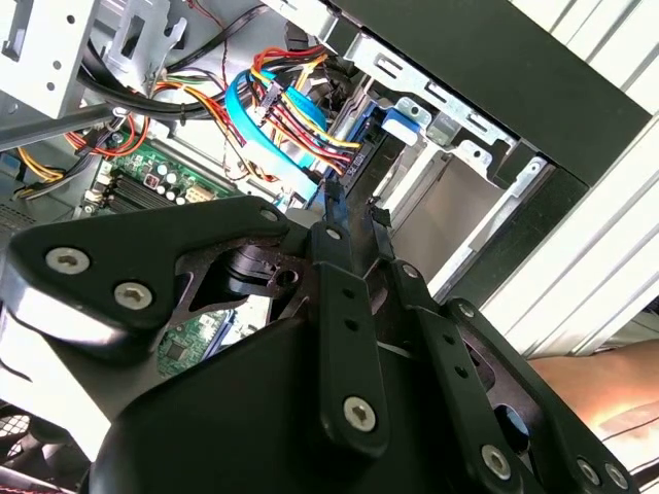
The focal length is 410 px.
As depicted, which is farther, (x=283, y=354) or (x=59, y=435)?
(x=59, y=435)

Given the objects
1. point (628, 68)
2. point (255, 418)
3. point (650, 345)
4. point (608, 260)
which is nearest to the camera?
point (255, 418)

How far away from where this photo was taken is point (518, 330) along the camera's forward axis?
0.424 m

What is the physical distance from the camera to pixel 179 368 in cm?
43.6

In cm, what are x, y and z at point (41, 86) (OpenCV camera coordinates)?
(-12.6, -7.0, 17.8)

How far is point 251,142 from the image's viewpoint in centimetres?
16.4

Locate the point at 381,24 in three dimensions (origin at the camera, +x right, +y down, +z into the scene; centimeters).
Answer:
(2.1, -8.5, 15.6)

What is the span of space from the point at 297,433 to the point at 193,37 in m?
0.331

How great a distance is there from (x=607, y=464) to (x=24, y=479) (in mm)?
377

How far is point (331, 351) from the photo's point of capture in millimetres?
73

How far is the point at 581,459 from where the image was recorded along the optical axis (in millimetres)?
82

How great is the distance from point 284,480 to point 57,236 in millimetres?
56

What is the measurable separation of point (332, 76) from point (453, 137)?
11.0 cm

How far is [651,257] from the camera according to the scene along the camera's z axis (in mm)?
383

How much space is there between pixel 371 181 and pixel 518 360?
0.117 metres

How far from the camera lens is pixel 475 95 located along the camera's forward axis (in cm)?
16.5

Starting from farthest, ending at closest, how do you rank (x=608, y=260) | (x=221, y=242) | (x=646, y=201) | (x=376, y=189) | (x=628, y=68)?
(x=608, y=260) > (x=646, y=201) > (x=628, y=68) > (x=376, y=189) > (x=221, y=242)

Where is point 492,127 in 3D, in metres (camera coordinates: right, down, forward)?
(0.071, -0.051, 0.174)

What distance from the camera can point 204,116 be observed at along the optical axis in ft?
0.945

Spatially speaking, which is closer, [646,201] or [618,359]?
[646,201]

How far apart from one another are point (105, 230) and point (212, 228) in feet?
0.076

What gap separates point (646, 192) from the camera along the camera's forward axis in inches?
14.08

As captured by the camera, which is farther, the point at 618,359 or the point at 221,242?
the point at 618,359
